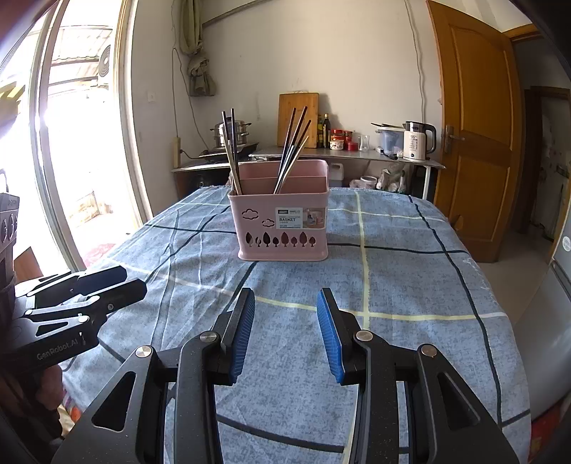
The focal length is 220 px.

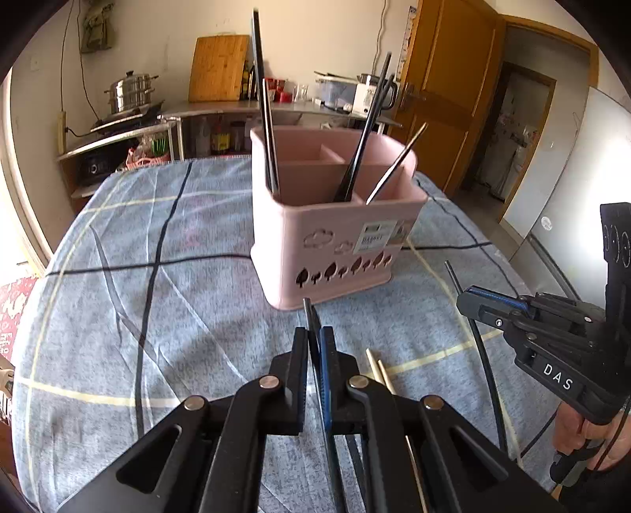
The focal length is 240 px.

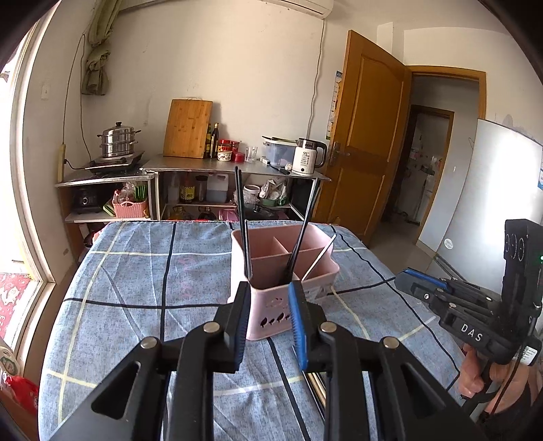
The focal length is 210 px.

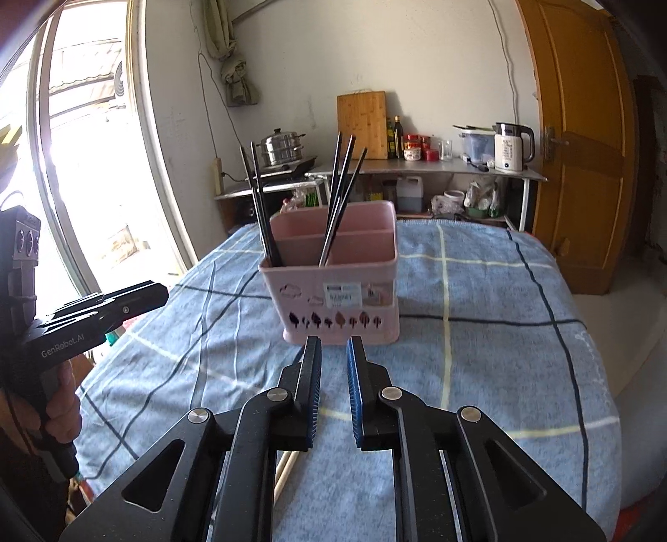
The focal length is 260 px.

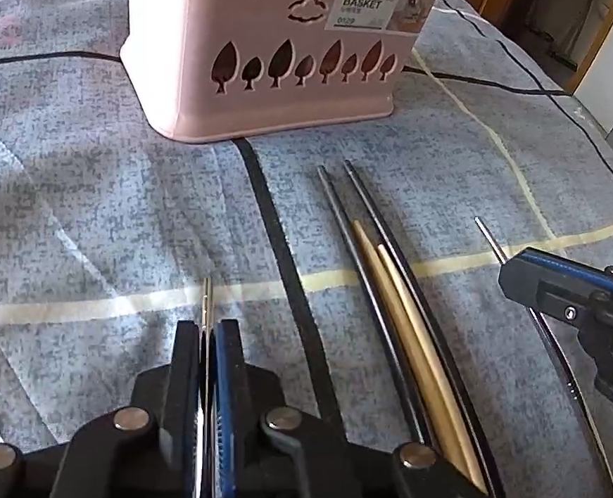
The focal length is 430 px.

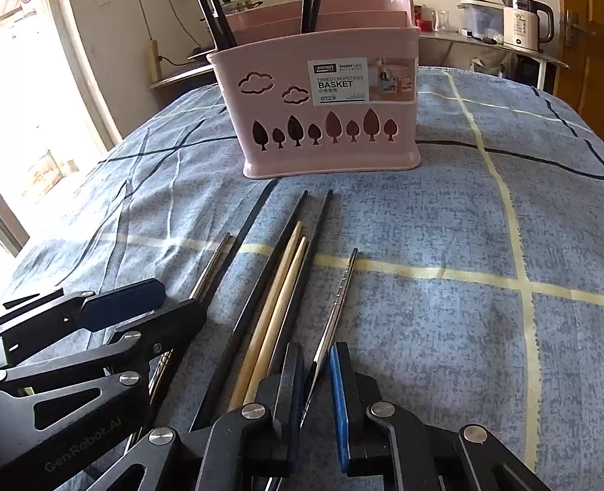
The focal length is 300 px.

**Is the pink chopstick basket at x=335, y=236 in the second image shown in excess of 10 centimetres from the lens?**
Yes

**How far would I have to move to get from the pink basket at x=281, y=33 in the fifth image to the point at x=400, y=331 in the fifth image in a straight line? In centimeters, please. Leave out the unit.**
12.7

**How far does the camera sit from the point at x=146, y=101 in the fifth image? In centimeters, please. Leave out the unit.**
18.5

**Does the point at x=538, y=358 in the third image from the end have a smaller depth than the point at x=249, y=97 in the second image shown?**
Yes

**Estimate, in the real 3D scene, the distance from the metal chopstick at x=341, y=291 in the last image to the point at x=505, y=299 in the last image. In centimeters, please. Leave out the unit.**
8.4

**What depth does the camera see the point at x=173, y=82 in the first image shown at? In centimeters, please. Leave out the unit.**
117.6

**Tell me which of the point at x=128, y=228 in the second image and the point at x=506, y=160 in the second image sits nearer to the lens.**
point at x=128, y=228 in the second image

